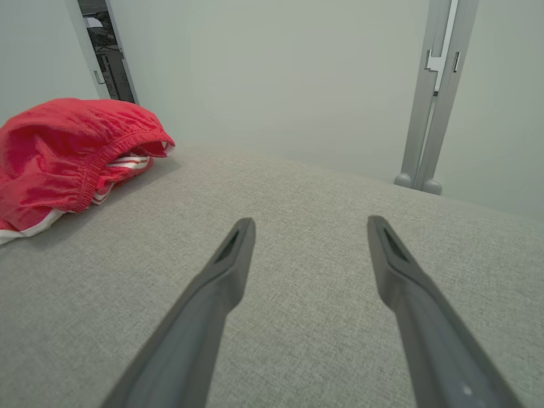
I want the depth gap: how far behind the garment seen at (62, 147) is the surface at (151, 41) in millimetres? A rough figure will do. Answer in a sentence.
How much farther the surface at (151, 41) is than the garment seen at (62, 147) from the camera: 601 mm.
I'd like to know which is nearer the camera: the surface at (346, 322) or the surface at (522, 102). Answer in a sentence.
Weighing the surface at (346, 322) against the surface at (522, 102) for camera distance, the nearer is the surface at (346, 322).
closest to cam between the surface at (268, 194) and the surface at (158, 174)? Answer in a sentence.
Of the surface at (268, 194) and the surface at (158, 174), the one in front from the camera's view is the surface at (268, 194).
Estimate the distance between the camera and the surface at (337, 37). Report lengths in millimetres. A rough figure will do. Use a full sentence.
The distance from the camera to the surface at (337, 37) comes out to 584 mm.
